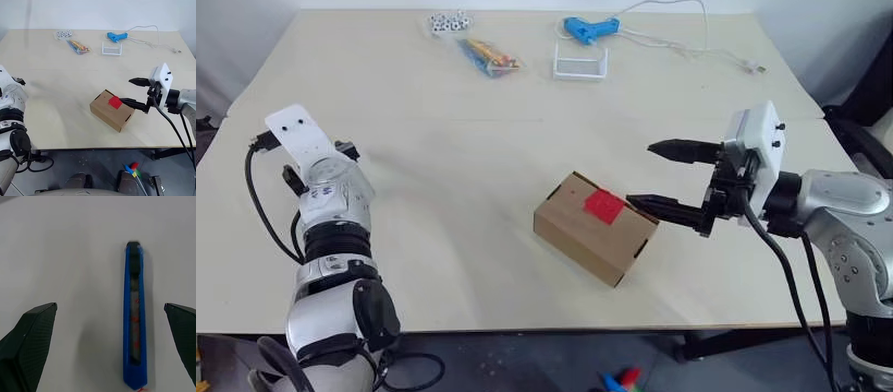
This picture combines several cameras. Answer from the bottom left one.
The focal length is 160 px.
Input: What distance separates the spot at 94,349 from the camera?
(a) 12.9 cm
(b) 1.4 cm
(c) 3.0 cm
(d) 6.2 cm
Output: (a) 12.9 cm
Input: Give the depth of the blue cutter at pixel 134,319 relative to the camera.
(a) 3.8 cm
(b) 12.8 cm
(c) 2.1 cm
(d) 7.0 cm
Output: (b) 12.8 cm
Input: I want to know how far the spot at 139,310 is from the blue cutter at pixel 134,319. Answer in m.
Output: 0.009 m.
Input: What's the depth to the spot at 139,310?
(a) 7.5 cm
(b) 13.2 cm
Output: (b) 13.2 cm
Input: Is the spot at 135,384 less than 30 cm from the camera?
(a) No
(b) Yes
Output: (b) Yes
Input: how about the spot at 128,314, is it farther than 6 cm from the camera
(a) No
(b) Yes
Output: (b) Yes
